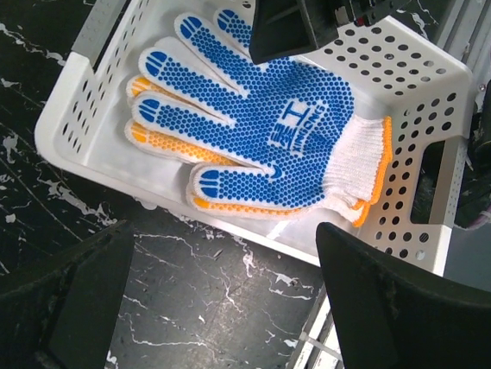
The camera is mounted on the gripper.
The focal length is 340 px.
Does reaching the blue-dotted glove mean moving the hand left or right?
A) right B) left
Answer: A
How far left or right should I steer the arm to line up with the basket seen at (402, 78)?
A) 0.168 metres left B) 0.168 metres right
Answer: B
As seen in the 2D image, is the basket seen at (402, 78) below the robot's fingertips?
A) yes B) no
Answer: B
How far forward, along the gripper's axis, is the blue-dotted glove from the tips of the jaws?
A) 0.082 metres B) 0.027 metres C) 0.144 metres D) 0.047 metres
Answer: C
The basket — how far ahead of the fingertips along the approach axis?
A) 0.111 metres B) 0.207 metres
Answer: B
